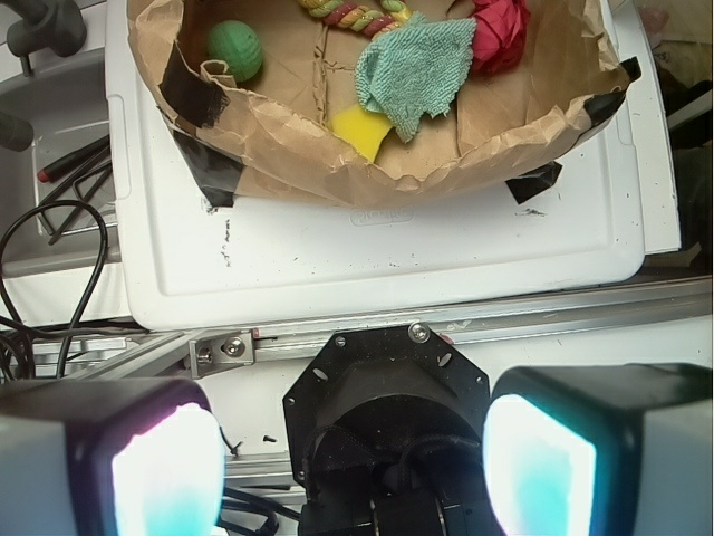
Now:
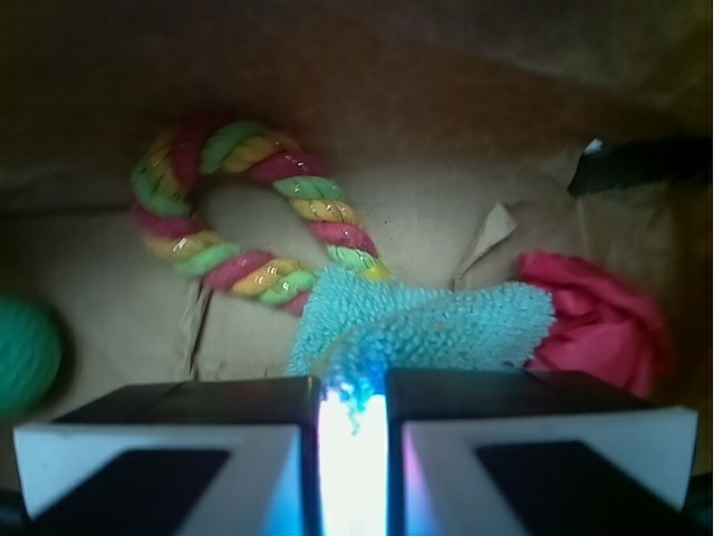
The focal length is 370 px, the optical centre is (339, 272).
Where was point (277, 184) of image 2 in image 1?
out of view
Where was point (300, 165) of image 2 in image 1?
out of view
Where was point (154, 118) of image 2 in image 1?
out of view
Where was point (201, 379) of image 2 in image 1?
[326, 68]
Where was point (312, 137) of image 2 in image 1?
out of view
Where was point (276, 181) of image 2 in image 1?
out of view
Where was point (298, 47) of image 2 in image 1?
out of view
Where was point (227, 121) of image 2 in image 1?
out of view
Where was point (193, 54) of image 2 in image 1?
out of view
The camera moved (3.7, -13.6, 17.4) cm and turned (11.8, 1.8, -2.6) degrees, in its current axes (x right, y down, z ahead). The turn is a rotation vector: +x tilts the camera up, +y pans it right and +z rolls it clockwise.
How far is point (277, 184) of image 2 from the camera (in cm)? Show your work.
Same point in image 1: out of view, so can't triangulate
Estimated depth ≈ 12.4 cm
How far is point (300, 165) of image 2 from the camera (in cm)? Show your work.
Same point in image 1: out of view, so can't triangulate
Estimated depth ≈ 12.0 cm
